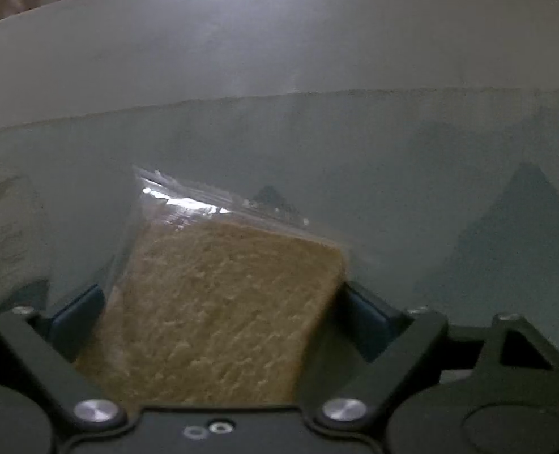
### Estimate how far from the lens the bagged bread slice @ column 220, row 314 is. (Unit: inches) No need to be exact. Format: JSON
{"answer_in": 5}

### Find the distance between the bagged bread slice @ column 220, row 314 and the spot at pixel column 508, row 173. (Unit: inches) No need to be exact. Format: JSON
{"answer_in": 6}

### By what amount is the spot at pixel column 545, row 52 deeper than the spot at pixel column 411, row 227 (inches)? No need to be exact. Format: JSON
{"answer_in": 2}

